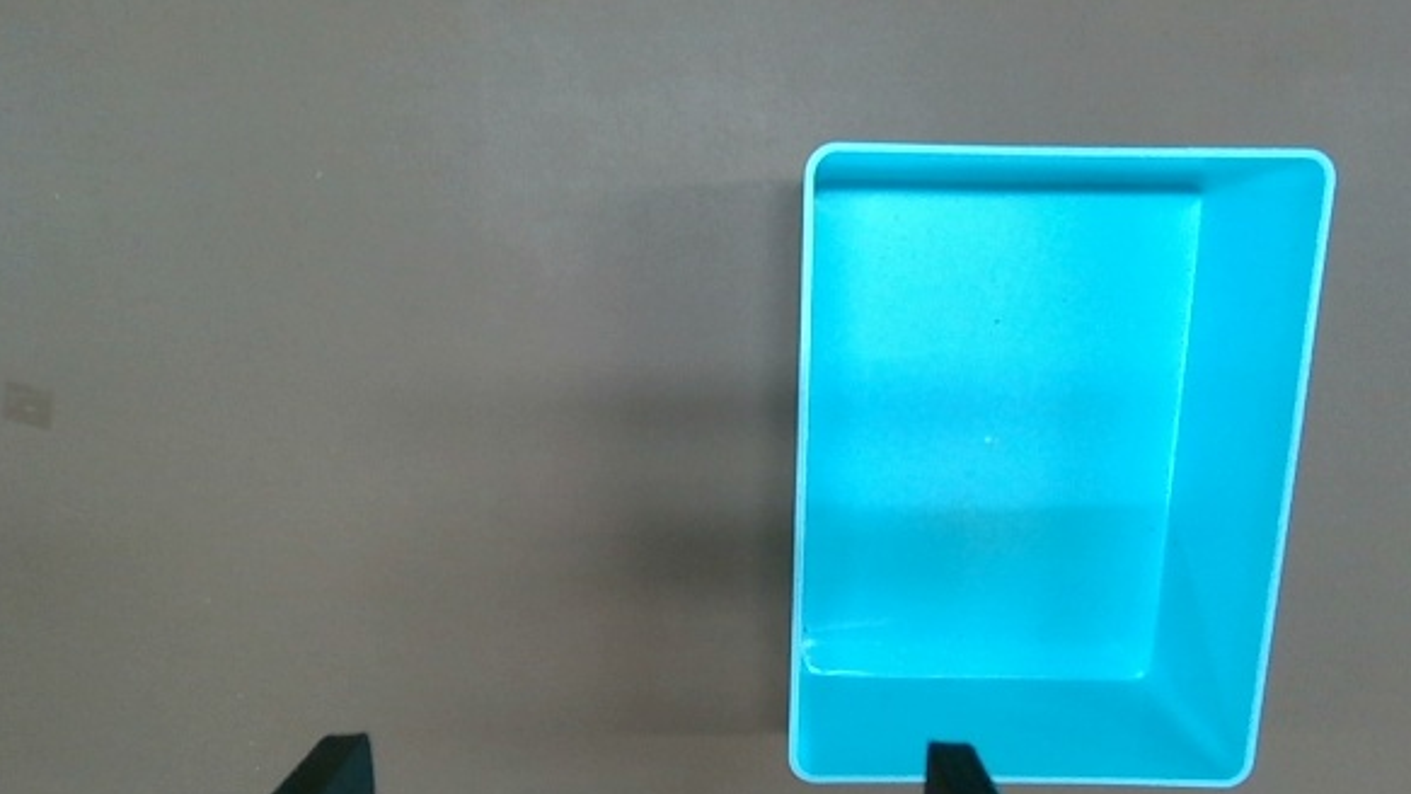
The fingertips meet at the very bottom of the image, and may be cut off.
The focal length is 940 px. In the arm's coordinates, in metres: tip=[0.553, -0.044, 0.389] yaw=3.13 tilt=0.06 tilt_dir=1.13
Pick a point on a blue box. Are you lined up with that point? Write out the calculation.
Blue box: pixel (1056, 337)
Going straight down, the gripper lands at: (710, 415)
Error right in the picture ~ 0.199 m
Error up in the picture ~ 0.043 m
Picture right, in the arm's axes = (cos(yaw), sin(yaw)) = (cos(3.13), sin(3.13)) = (-1.000, 0.012)
Picture up, in the arm's axes = (-sin(yaw), cos(yaw)) = (-0.012, -1.000)
Move = error right * picture right + error up * picture up = 0.199 * (-1.000, 0.012) + 0.043 * (-0.012, -1.000) = (-0.200, -0.041) m
Target = tip + move = (0.553, -0.044) + (-0.200, -0.041) = (0.353, -0.085) m
Distance to move = sqrt((-0.200)**2 + (-0.041)**2) = 0.204 m
Lined up (within 0.02 m)? 0.204 >= 0.02, so no
